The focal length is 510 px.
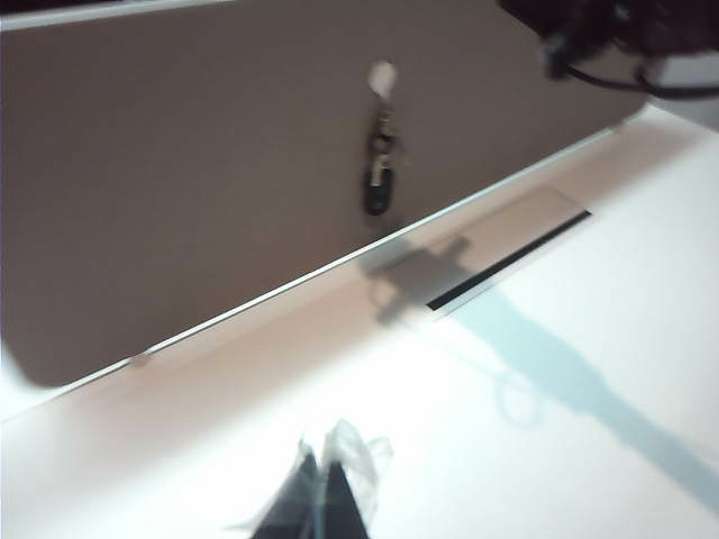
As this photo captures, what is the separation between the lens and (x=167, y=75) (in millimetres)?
382

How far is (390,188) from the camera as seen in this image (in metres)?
0.644

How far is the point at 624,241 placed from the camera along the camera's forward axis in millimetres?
788

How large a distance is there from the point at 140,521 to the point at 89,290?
0.669 feet

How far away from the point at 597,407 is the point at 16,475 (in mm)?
577

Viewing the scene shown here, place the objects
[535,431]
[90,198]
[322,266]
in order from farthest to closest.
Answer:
[322,266], [535,431], [90,198]

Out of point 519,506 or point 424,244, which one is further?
point 424,244

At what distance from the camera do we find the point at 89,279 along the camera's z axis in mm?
441

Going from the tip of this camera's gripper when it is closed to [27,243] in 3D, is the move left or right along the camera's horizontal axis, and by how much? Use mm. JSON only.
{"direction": "left", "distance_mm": 247}

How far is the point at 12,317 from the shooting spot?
1.364 feet

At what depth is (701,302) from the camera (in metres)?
0.701

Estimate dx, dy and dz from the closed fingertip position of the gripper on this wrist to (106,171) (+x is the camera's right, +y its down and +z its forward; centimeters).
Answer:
(-19.2, -11.4, 29.8)

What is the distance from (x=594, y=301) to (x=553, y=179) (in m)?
0.302

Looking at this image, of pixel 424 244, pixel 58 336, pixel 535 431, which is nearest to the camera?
pixel 58 336

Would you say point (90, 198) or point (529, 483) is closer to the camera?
point (90, 198)

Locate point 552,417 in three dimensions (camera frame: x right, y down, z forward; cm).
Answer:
(19.6, 15.7, 54.8)

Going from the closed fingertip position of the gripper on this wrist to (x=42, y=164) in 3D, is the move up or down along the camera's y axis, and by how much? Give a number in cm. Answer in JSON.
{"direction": "up", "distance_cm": 11.2}

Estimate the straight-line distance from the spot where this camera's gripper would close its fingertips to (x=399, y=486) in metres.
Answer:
0.419

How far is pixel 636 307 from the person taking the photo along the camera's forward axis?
2.246ft

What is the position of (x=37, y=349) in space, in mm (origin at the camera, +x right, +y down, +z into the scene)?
(-292, 70, 451)

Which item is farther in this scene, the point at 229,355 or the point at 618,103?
the point at 618,103

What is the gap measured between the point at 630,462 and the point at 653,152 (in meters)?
0.722

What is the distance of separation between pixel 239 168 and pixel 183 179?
0.179 ft

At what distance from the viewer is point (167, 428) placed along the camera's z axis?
0.502 meters

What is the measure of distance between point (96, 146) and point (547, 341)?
0.519 m

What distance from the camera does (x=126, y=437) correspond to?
49.1cm

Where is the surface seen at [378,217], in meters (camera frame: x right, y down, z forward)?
(0.012, -0.071, 0.670)
